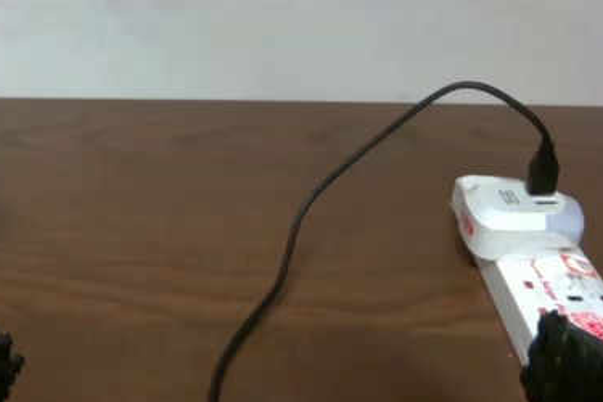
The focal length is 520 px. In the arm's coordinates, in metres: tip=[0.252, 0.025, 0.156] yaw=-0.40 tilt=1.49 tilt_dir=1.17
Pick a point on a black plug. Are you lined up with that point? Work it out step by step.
Black plug: pixel (542, 174)
Where the gripper would land if it went straight down: below the image
Offset right in the image ≈ 0.174 m
Offset up in the image ≈ 0.221 m
Image right, in the arm's axes = (cos(yaw), sin(yaw)) = (cos(-0.40), sin(-0.40)) = (0.921, -0.389)
Image up, in the arm's axes = (-sin(yaw), cos(yaw)) = (0.389, 0.921)
Move = offset right * image right + offset up * image up = 0.174 * (0.921, -0.389) + 0.221 * (0.389, 0.921) = (0.246, 0.136) m
Goal = tip + move = (0.252, 0.025) + (0.246, 0.136) = (0.498, 0.161) m
Distance to move = sqrt(0.246^2 + 0.136^2) = 0.281 m
Lined up (within 0.02 m)? 0.281 >= 0.02, so no
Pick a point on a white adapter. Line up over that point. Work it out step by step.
White adapter: pixel (521, 230)
Where the gripper would land if it went straight down: below the image
Offset right in the image ≈ 0.156 m
Offset up in the image ≈ 0.198 m
Image right, in the arm's axes = (cos(yaw), sin(yaw)) = (cos(-0.40), sin(-0.40)) = (0.921, -0.389)
Image up, in the arm's axes = (-sin(yaw), cos(yaw)) = (0.389, 0.921)
Move = offset right * image right + offset up * image up = 0.156 * (0.921, -0.389) + 0.198 * (0.389, 0.921) = (0.221, 0.122) m
Goal = tip + move = (0.252, 0.025) + (0.221, 0.122) = (0.473, 0.147) m
Distance to move = sqrt(0.221^2 + 0.122^2) = 0.252 m
Lined up already (within 0.02 m)? 0.252 >= 0.02, so no
